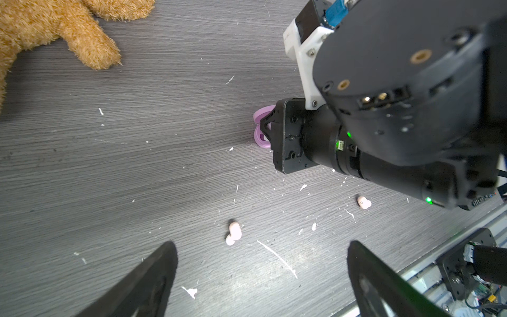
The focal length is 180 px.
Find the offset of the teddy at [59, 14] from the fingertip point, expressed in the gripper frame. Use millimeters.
237 millimeters left, 128 millimeters up and 197 millimeters forward.

